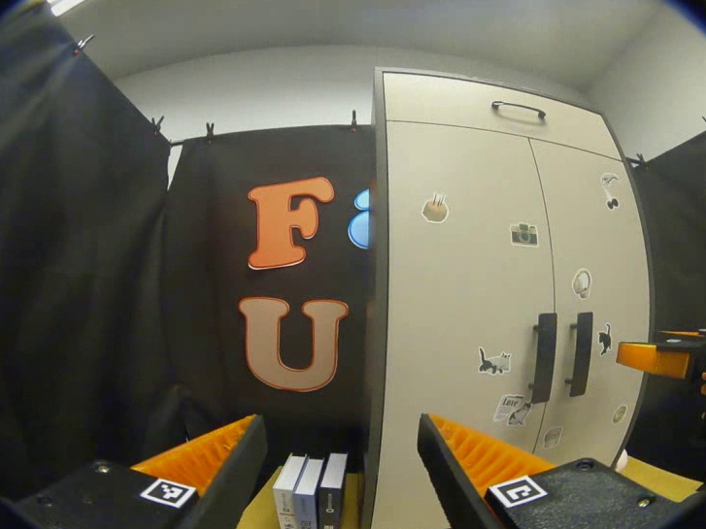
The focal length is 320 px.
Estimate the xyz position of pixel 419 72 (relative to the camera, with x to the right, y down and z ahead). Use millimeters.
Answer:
(134, -433, 496)

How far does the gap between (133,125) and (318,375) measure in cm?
106.4

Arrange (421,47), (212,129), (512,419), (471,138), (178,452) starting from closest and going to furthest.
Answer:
1. (178,452)
2. (512,419)
3. (471,138)
4. (212,129)
5. (421,47)

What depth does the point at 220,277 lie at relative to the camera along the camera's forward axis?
0.89 meters

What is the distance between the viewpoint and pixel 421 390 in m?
0.37

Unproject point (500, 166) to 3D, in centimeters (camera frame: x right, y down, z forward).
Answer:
(23.7, -17.9, 43.6)

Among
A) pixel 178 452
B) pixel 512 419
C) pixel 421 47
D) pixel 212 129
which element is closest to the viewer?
pixel 178 452

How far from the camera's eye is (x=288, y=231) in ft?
2.97

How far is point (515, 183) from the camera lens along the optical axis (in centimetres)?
42.9

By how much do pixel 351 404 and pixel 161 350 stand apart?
59.6cm

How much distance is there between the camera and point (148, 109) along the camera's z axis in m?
1.47

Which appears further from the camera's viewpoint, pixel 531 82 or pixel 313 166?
pixel 531 82

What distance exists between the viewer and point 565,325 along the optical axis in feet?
1.25

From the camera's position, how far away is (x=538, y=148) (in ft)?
1.46

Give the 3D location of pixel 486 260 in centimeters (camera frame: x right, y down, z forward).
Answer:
(18.5, -0.7, 40.4)

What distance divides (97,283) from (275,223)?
555mm

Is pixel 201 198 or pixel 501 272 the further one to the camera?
pixel 201 198

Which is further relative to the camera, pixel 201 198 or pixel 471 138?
pixel 201 198

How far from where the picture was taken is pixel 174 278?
0.86m

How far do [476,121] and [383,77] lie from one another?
200mm

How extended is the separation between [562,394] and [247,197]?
100.4cm

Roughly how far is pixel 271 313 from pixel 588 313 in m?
0.77

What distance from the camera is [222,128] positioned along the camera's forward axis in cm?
105.1
